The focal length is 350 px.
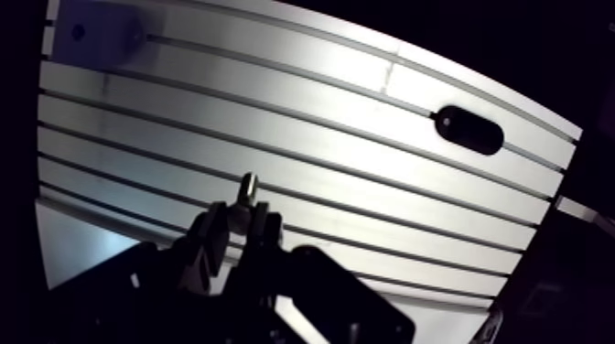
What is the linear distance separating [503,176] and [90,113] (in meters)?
0.579

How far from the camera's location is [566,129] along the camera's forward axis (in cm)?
41.0

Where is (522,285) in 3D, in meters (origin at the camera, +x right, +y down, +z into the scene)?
(1.332, 0.638, 1.771)

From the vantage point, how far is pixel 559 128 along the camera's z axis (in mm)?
409

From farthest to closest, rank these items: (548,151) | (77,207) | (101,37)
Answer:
(77,207) > (548,151) > (101,37)

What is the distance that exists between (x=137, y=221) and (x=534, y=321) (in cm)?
250.6

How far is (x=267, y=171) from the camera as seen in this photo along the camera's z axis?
1.439ft

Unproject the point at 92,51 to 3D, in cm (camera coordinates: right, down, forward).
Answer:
(-22.7, -14.0, 30.9)

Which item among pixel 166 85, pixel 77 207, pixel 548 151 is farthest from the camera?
pixel 77 207

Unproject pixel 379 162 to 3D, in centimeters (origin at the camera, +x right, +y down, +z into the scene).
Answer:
(9.4, -2.4, 43.3)

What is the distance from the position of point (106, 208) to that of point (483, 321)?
655mm

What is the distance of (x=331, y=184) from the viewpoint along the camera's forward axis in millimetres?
445

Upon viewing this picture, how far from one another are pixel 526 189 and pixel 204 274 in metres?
0.494

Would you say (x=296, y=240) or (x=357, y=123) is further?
(x=296, y=240)

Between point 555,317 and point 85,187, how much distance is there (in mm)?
2776

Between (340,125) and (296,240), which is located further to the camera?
(296,240)

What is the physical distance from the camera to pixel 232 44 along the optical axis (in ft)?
1.239

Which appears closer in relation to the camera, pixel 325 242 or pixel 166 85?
pixel 166 85

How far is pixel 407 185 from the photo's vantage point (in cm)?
45.2

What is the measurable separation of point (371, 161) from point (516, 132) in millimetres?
213

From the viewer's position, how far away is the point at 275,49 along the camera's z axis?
381mm

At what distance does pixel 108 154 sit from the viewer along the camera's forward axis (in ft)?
1.407

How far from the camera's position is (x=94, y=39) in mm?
304
